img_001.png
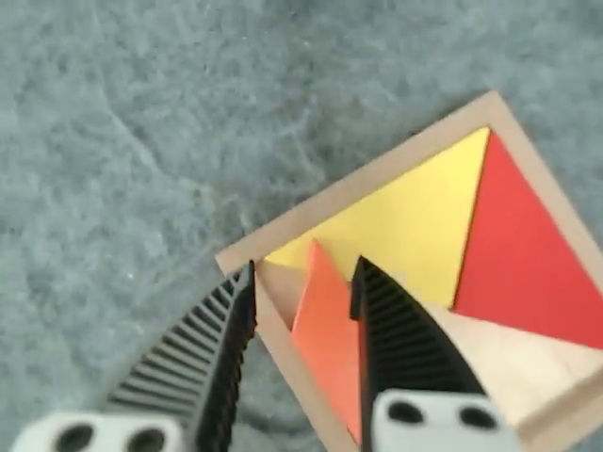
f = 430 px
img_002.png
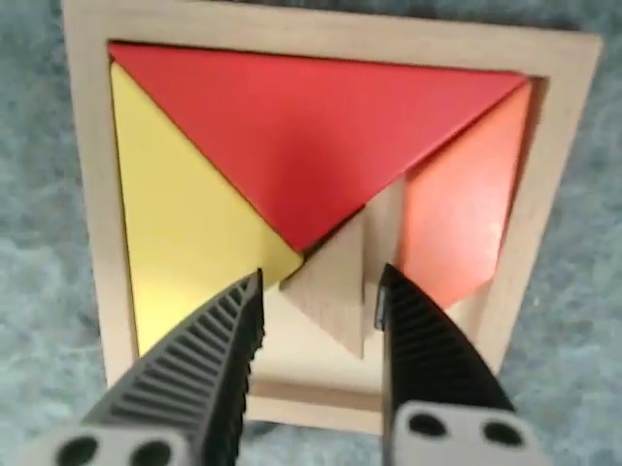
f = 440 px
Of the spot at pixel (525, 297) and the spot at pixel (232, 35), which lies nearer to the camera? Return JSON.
{"answer": "spot at pixel (232, 35)"}
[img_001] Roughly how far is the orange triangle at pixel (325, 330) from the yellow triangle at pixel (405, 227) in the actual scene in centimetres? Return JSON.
{"answer_cm": 4.5}
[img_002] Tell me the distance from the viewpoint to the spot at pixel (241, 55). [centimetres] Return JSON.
{"answer_cm": 9.6}
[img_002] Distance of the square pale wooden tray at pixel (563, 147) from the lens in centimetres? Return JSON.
{"answer_cm": 9.7}
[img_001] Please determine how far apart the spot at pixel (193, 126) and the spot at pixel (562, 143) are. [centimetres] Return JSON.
{"answer_cm": 13.4}
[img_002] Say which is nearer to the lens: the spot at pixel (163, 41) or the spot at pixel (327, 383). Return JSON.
{"answer": "spot at pixel (163, 41)"}
